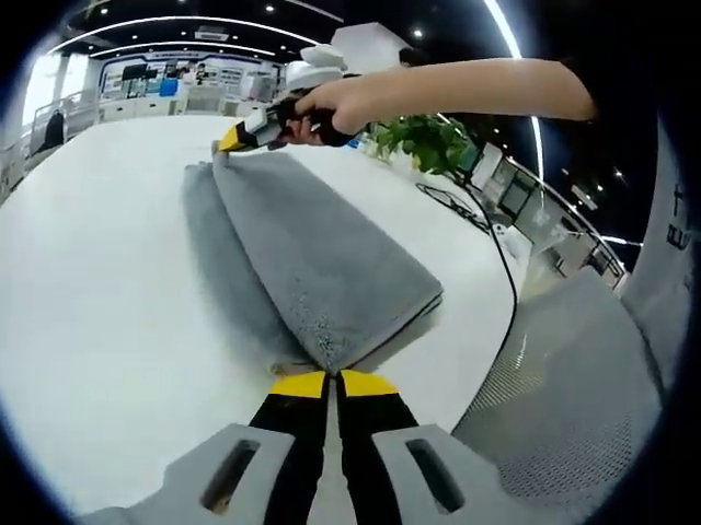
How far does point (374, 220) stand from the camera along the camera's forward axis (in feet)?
1.130

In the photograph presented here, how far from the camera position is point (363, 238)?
0.238 m

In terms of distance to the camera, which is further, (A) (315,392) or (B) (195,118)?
(B) (195,118)

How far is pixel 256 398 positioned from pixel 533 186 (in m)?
6.814

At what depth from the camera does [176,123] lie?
0.505 meters

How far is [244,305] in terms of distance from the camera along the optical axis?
147 mm

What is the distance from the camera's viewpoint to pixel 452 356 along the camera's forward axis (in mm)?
181

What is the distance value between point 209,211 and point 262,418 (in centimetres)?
21.6

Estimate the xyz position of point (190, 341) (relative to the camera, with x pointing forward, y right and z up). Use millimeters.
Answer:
(110, -92, -45)

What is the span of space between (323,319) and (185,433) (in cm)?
10.7

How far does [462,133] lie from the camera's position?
2.286 ft

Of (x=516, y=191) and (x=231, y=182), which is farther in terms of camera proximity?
(x=516, y=191)

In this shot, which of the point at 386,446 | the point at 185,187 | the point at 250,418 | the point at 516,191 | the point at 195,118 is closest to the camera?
the point at 386,446

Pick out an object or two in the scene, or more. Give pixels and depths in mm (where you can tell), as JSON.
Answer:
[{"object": "green plant", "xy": [433, 142], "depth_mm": 690}, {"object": "black cable", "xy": [481, 224]}, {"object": "white table", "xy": [98, 273]}, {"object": "grey towel", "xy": [312, 257], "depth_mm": 188}]

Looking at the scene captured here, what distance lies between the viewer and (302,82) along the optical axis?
199mm

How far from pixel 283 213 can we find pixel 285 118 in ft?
0.380

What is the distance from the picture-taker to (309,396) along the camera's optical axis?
8.1 centimetres

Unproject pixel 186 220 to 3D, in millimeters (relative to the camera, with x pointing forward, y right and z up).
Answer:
(188, -156, 45)
